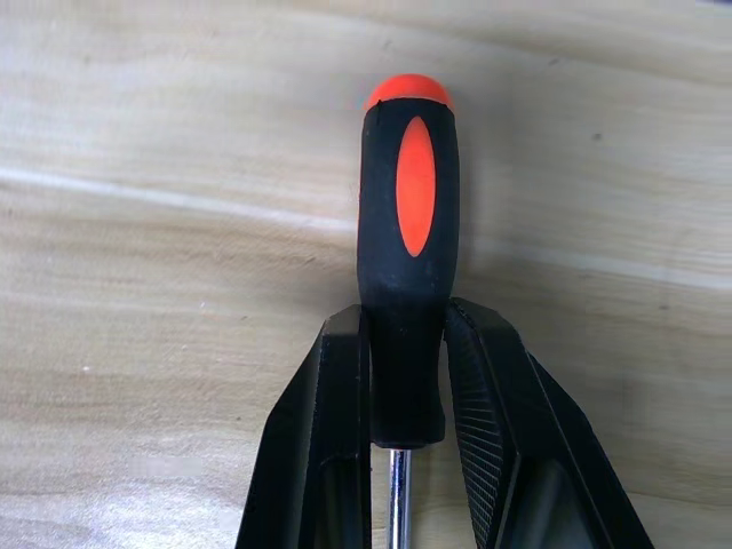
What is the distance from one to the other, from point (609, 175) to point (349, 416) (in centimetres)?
11.0

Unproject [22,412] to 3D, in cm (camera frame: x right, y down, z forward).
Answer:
(-7.8, 3.1, 10.3)

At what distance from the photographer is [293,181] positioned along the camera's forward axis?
12.1 centimetres

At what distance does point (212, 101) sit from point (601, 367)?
12.7cm

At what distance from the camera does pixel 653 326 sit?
11.9cm

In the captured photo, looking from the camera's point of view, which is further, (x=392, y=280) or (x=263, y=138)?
(x=263, y=138)

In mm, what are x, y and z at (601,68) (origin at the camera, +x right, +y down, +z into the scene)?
(74, -66, 138)

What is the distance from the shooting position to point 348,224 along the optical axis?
11.8cm

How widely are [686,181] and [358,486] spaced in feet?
0.438

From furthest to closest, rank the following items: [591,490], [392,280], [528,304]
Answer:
[528,304]
[392,280]
[591,490]

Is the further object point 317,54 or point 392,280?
point 317,54

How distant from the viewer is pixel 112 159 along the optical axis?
0.395 feet

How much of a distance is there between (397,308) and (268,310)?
0.114ft

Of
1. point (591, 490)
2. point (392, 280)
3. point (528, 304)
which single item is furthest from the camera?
point (528, 304)

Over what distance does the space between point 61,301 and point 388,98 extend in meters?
0.092

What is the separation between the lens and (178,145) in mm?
122

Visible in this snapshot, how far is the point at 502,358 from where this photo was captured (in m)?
0.072

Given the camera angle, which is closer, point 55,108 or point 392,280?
point 392,280

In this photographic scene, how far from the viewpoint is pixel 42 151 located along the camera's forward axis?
0.393 feet

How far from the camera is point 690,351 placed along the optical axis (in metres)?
0.118

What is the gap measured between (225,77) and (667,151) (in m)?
0.133

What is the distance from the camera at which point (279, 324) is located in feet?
0.362

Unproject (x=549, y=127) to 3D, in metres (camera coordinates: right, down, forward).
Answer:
(0.055, -0.045, 0.132)
